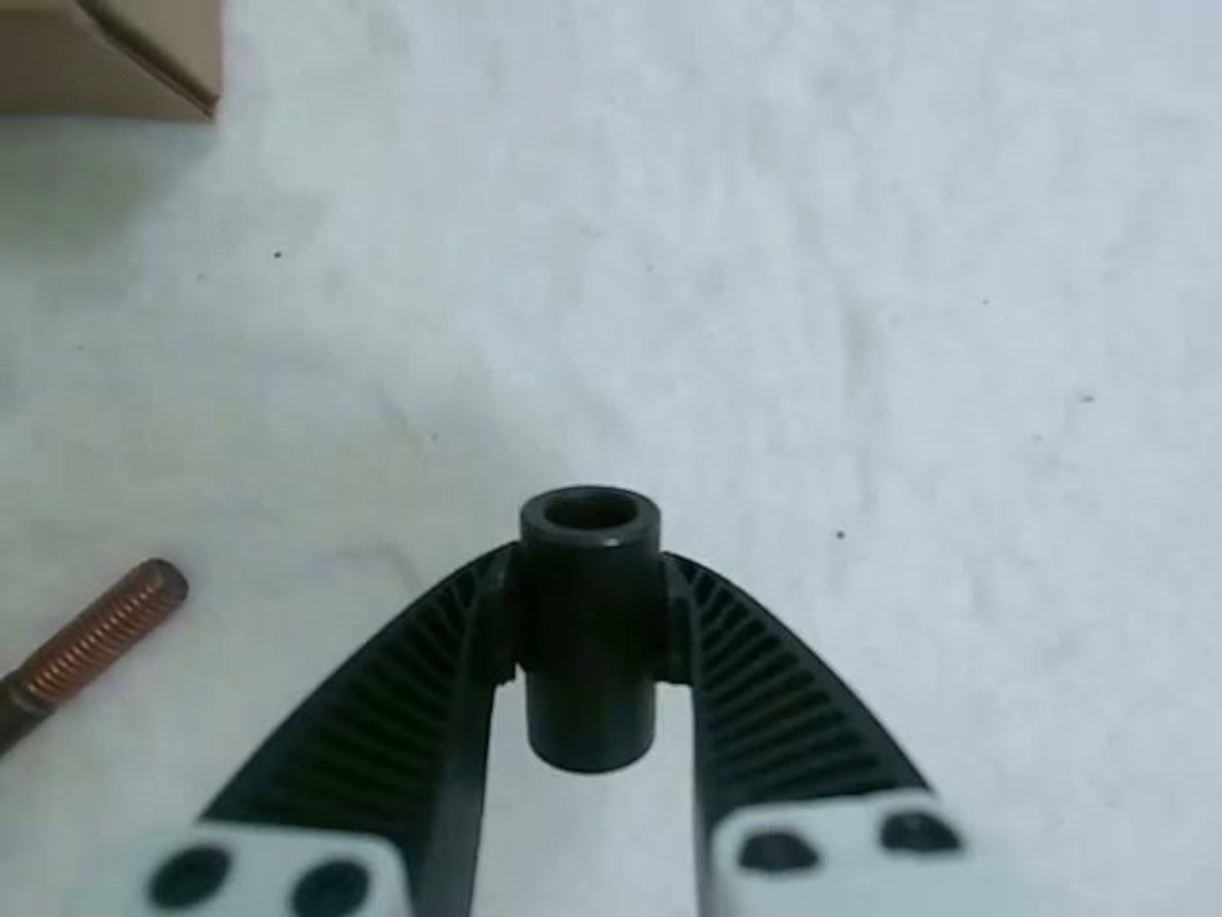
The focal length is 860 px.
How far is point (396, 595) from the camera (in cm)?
14.8
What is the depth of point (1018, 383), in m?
0.150
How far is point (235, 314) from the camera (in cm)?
14.4
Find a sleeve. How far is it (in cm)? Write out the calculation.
Pixel: (590, 631)
Endpoints: (588, 486), (600, 772)
Size in the image = sqrt((600 - 588)**2 + (772 - 486)**2) = 286 px
Physical size ~ 4.1 cm
Depth = focal length * physical size / size in the image = 860 * 4.1 / 286 = 12.3 cm
